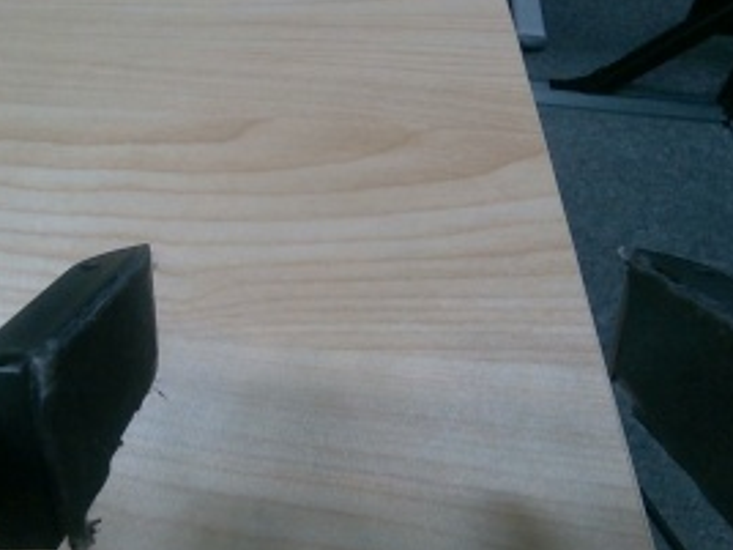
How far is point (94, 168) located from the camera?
17.2 cm

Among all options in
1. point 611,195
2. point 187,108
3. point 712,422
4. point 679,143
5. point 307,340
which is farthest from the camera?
point 679,143

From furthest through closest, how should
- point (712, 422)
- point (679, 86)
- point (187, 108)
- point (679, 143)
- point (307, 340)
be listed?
point (679, 86), point (679, 143), point (187, 108), point (307, 340), point (712, 422)

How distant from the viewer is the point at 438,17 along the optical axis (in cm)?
24.2

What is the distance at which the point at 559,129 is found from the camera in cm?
122.7

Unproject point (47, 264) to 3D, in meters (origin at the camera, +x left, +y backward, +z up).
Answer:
(0.082, -0.148, 0.003)

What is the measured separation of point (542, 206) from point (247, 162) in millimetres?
88

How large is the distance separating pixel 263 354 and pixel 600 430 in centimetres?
7.5

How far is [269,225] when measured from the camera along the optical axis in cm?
16.2

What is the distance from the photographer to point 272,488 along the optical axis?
117mm

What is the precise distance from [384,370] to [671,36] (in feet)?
4.389

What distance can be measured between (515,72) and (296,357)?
14.3 cm

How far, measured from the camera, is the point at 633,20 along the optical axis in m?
1.519

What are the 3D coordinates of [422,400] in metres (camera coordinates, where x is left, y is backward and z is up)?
(-0.012, -0.132, -0.027)

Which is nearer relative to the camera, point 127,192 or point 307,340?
point 307,340

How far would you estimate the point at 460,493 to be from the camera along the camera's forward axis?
0.120m

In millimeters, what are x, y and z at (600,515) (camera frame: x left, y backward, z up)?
(-45, -120, -47)

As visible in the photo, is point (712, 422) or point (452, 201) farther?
point (452, 201)

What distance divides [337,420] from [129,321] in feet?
0.185

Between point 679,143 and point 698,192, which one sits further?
point 679,143

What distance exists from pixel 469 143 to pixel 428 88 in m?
0.032

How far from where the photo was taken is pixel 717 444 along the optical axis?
77mm

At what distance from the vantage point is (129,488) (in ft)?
0.376
